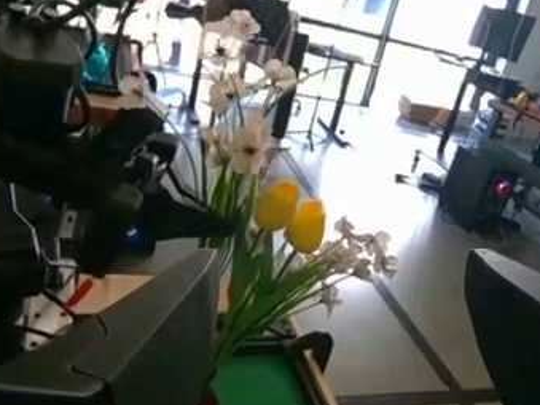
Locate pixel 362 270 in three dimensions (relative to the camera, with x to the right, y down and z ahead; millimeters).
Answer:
(79, 57, 433)

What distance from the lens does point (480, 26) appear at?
3.840 metres

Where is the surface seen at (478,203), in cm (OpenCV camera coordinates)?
(146.8, 0.4, 352.8)

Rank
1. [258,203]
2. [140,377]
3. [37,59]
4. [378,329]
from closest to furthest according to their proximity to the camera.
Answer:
[140,377] → [37,59] → [258,203] → [378,329]

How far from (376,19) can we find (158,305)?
16.563ft

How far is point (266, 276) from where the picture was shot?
1.559 ft

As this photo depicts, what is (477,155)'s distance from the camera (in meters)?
3.591

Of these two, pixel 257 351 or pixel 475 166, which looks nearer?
pixel 257 351

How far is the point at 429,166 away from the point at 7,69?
4344 mm

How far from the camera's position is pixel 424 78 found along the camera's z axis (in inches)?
192.85

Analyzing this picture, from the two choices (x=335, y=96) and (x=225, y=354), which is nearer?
(x=225, y=354)

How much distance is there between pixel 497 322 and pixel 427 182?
419.8 cm

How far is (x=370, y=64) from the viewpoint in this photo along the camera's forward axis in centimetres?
478.6

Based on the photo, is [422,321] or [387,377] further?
[422,321]

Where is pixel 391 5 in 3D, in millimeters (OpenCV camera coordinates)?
(1127, -1823, 4661)

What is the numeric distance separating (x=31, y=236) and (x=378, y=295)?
2.175 metres

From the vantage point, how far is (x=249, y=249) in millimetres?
464

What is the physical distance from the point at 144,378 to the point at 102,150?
37.8 centimetres

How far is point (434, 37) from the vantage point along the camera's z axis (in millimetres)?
4794

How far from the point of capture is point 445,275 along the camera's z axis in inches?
113.55

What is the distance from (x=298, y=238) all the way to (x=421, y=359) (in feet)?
6.312

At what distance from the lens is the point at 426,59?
485.0 cm

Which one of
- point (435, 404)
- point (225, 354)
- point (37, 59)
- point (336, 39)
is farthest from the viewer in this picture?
point (336, 39)
